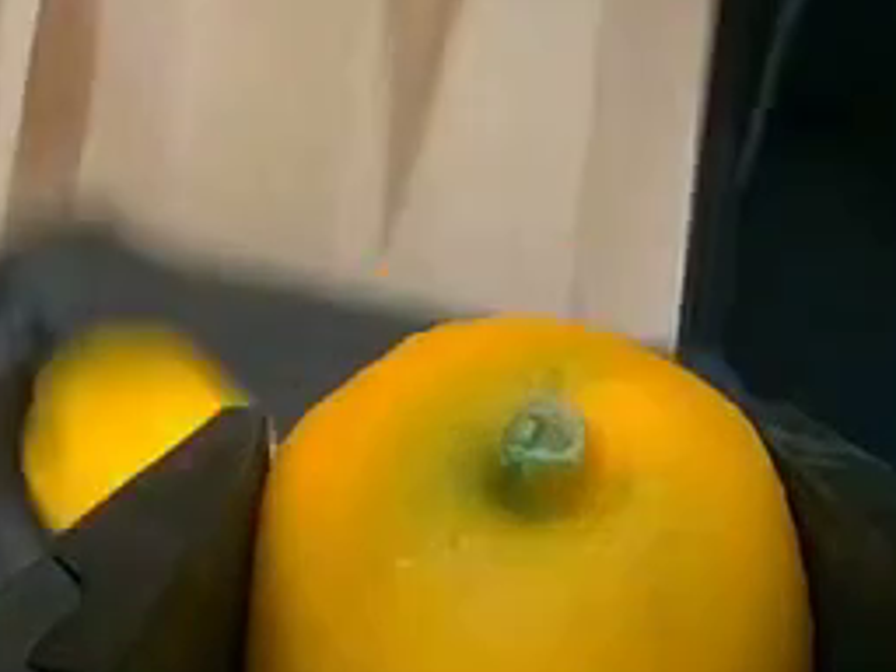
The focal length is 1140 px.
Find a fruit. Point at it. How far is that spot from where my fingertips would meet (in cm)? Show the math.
Where the fingertips would meet: at (501, 470), depth ~ 11.0 cm
Fruit: at (533, 596), depth ~ 7.8 cm
Ahead = object depth - fingertip depth = 7.8 - 11.0 = -3.2 cm
Right of the fingertips ~ -0.1 cm
Down from the fingertips ~ 0.3 cm
Straight-line distance = sqrt(ahead**2 + right**2 + down**2) = sqrt((-3.2)**2 + (-0.1)**2 + 0.3**2) = 3.2 cm
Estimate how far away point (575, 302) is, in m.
0.362
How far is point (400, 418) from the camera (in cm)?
8.8
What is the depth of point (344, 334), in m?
0.314
